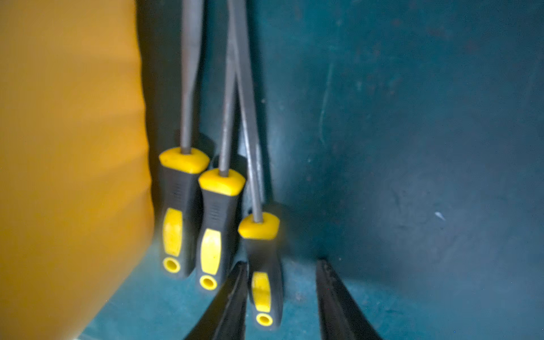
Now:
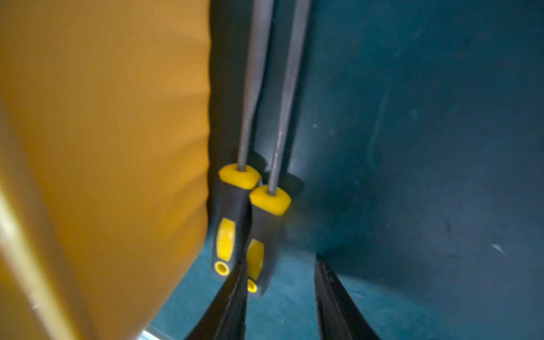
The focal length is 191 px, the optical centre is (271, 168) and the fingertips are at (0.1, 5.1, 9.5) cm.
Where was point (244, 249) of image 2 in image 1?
[198, 242]
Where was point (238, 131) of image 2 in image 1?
[179, 108]
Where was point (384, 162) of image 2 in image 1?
[334, 137]
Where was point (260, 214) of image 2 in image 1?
[212, 198]
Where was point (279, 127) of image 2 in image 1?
[225, 99]
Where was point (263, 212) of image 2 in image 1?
[215, 195]
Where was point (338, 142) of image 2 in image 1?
[289, 118]
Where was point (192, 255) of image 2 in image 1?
[137, 253]
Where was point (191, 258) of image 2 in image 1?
[136, 256]
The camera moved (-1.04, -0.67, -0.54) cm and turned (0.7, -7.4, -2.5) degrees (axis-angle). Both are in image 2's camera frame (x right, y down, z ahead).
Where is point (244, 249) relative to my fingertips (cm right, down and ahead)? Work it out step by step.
In image 1: (198, 242)
Lens distortion: small
Corrected for the turn = (198, 242) rotated by (-0.7, 7.4, 2.5) degrees = (222, 239)
Disparity in x = 222 - 244 = -22 px
Pixels from centre = 222 - 271 = -49 px
Depth = (focal length × move right - pixels from centre × move ahead) / disparity = (191 × (-1.04) - (-49) × (-0.54)) / (-22) = (-198.64 - 26.46) / (-22) = -225.1 / (-22) = 10.2 cm
Right of the camera ≈ -1.5 cm
Down from the camera ≈ 4.1 cm
From the fingertips = (right, down, depth) - fingertips = (-1.5, 4.1, 10.2) - (0.1, 5.1, 9.5) = (-1.6, -1.0, 0.7) cm
Between the fingers? maybe
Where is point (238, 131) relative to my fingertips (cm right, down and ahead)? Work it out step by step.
In image 1: (179, 108)
Lens distortion: small
Corrected for the turn = (179, 108) rotated by (-0.7, 7.4, 2.5) degrees = (210, 110)
Disparity in x = 210 - 238 = -28 px
Pixels from centre = 210 - 271 = -61 px
Depth = (focal length × move right - pixels from centre × move ahead) / disparity = (191 × (-1.04) - (-61) × (-0.54)) / (-28) = (-198.64 - 32.94) / (-28) = -231.58 / (-28) = 8.3 cm
Right of the camera = (x - centre x) × depth / focal length = (238 - 271) × 8.3 / 191 = -1.4 cm
Down from the camera = (y - centre y) × depth / focal length = (131 - 168) × 8.3 / 191 = -1.6 cm
From the fingertips = (right, down, depth) - fingertips = (-1.4, -1.6, 8.3) - (0.1, 5.1, 9.5) = (-1.5, -6.7, -1.2) cm
Between the fingers? no
